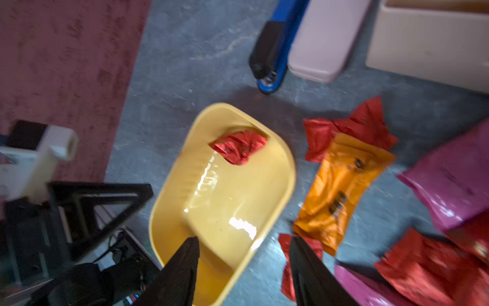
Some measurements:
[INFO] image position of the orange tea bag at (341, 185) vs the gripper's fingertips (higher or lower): higher
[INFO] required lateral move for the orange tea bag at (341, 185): right
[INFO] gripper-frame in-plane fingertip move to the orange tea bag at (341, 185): right by 110mm; down by 29mm
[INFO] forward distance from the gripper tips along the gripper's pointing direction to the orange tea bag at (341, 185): 92mm
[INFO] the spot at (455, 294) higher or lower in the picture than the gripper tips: lower
